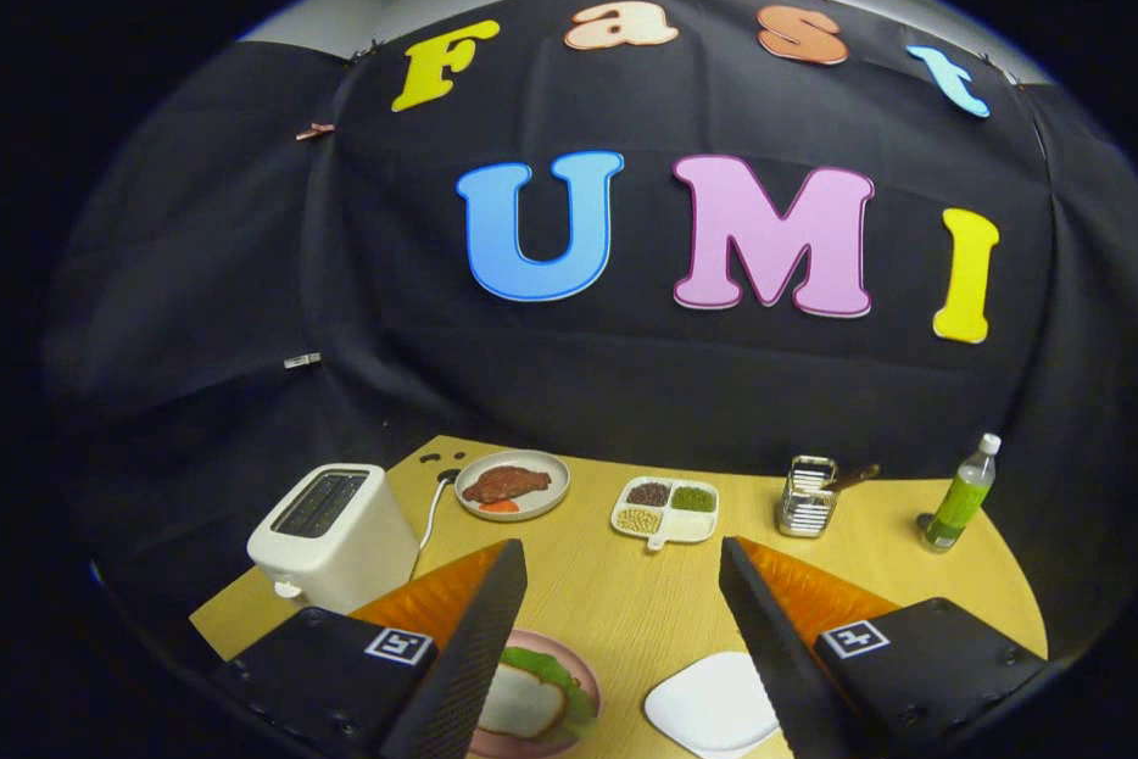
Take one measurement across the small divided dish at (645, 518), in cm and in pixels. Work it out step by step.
Physical span ≈ 15.7 cm
Opposite edges: (614, 507), (717, 521)
Span in the image = √((717 − 614)² + (521 − 507)²) = 104 px
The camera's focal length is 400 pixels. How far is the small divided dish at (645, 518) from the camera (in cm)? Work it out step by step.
Depth = focal length × physical span / span in the image = 400 × 15.7 / 104 = 60.4 cm
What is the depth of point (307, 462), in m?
0.813
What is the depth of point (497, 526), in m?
0.558
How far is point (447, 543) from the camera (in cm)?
50.7
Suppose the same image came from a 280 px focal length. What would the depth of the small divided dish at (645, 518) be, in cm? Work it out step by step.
Depth = focal length × physical span / span in the image = 280 × 15.7 / 104 = 42.3 cm
